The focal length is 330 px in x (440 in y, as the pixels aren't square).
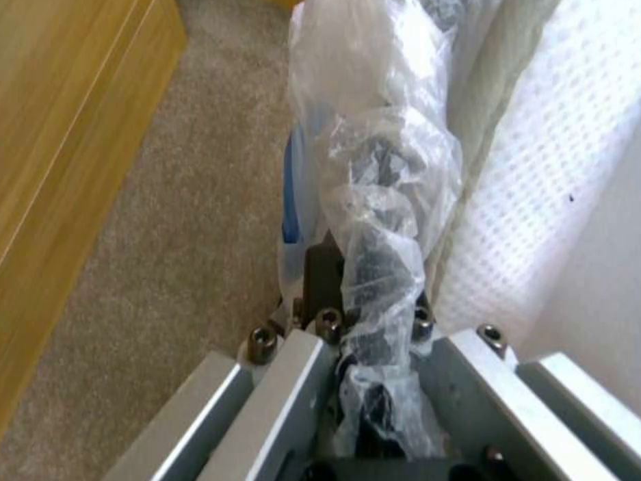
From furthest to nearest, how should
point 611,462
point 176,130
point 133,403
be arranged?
point 176,130 → point 133,403 → point 611,462

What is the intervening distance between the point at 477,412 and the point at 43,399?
0.40 m

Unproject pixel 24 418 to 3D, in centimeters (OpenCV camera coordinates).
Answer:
(-28.5, 12.9, 31.6)

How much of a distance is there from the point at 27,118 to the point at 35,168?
36mm

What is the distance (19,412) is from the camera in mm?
317

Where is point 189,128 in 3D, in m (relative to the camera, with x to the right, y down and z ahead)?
(-0.153, -0.098, 0.390)

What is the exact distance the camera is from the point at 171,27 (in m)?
0.37

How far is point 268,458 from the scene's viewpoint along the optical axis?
6.4 centimetres

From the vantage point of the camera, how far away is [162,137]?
0.38m

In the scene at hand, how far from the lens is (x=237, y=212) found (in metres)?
0.38

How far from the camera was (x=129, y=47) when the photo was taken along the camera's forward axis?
0.32m

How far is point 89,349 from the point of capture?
0.33 m

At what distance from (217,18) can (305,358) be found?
0.43 metres

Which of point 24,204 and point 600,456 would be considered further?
point 24,204

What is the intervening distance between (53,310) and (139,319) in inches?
3.10

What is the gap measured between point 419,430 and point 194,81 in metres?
0.41

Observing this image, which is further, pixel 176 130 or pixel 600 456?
pixel 176 130

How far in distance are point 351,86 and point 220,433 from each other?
8.8 cm

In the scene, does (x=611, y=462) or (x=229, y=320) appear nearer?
(x=611, y=462)

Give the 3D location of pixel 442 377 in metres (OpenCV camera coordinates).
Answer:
(0.033, 0.028, 0.091)

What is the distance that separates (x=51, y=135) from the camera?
282 mm

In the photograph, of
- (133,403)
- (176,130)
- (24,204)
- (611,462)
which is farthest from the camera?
(176,130)

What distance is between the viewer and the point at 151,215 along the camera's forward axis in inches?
14.39
